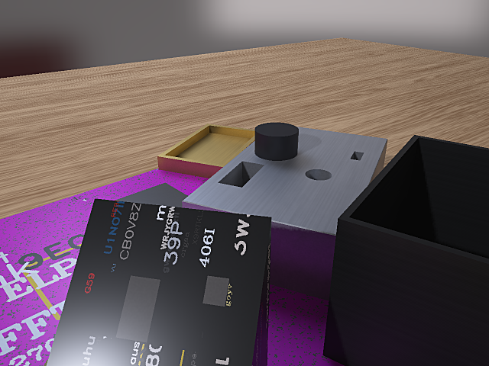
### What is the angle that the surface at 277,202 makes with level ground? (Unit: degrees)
0°.

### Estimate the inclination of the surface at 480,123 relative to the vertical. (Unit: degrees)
90°.

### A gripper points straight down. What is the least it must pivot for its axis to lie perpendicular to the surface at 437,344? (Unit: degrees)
90°.

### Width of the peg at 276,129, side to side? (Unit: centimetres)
3 centimeters.

